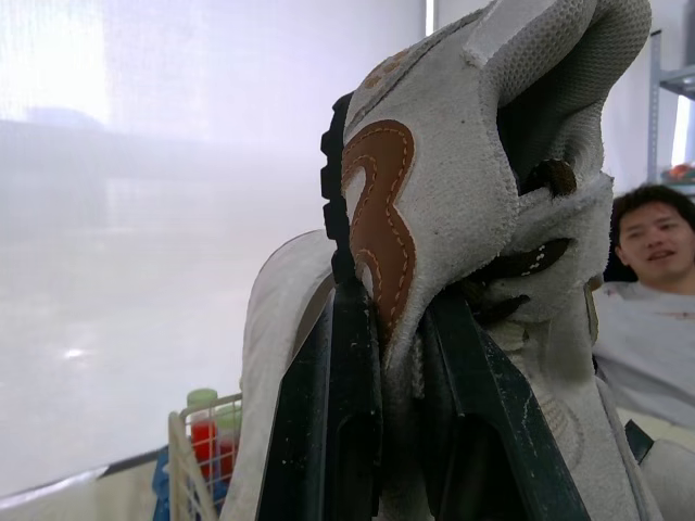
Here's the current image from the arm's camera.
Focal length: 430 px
Please tell me the depth of pixel (678, 207) as seen from the camera. [cm] -> 92.6 centimeters
I want to know how far pixel (339, 104) is from the camera. [cm] -> 11.9 centimeters
Is pixel (653, 499) out past 5 centimeters from the camera? Reply YES or NO. -> YES
Would pixel (345, 338) be more than 9 centimeters from the camera in this shot? Reply YES or NO. -> NO
Next, the distance between pixel (339, 104) and pixel (653, 499). [cm] -> 12.8 centimeters
Roughly how far is pixel (544, 165) from pixel (530, 286) in the actual scene? [cm] -> 2.3 centimeters
Please verify whether the lens is less than 3.4 centimeters from pixel (544, 165). Reply YES or NO. -> NO
How far back from the lens is pixel (564, 128)? [cm] -> 8.8 centimeters
